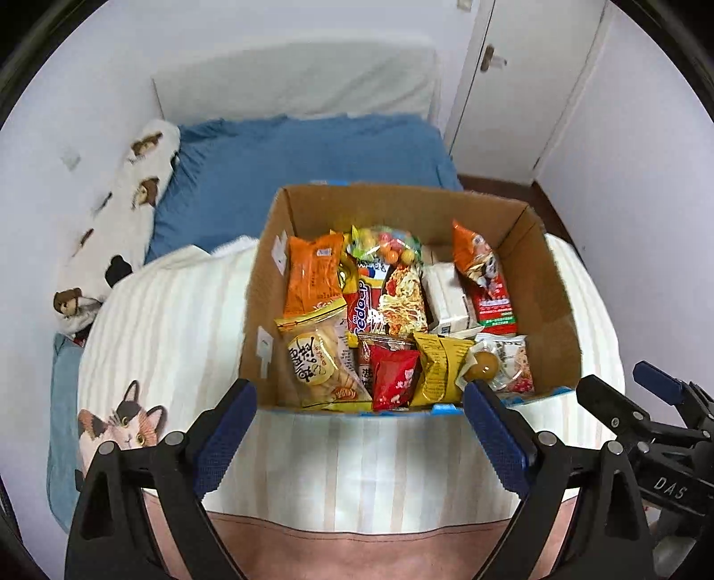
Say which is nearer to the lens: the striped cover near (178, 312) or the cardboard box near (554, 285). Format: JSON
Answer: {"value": "cardboard box"}
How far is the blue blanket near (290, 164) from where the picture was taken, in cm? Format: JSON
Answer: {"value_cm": 100.1}
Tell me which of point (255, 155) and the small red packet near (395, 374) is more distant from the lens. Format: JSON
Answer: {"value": "point (255, 155)"}
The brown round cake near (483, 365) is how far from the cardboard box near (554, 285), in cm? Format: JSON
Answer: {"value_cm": 13.7}
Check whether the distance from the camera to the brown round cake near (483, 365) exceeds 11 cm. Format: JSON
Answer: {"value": true}
